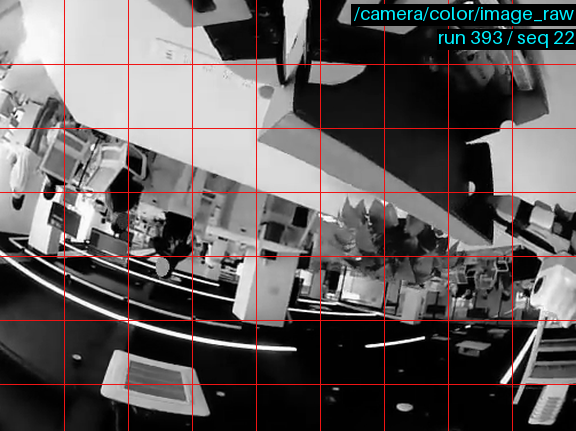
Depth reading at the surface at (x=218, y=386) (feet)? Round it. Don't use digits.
seven feet
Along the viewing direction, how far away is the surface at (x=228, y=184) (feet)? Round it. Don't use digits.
eleven feet
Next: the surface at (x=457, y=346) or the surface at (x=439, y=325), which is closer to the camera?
the surface at (x=457, y=346)
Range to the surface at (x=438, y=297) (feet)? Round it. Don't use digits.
eighteen feet
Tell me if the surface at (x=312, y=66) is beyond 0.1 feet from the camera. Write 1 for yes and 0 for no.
1
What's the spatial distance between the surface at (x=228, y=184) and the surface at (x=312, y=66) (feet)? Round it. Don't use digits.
eleven feet
